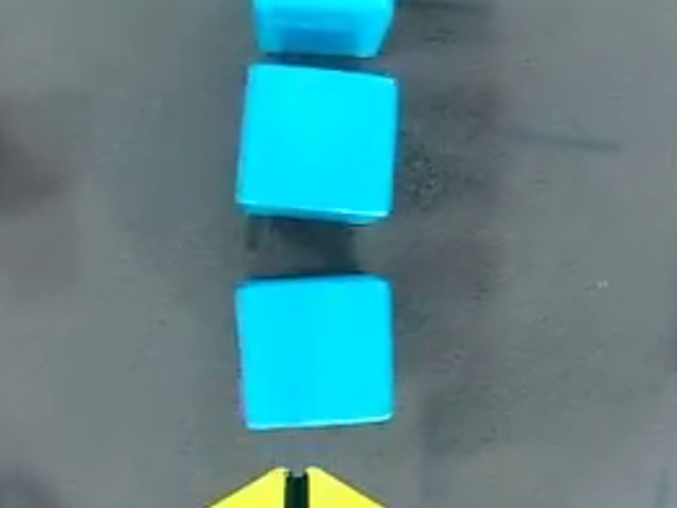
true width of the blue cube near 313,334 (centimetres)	3.0
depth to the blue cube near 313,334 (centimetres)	10.9
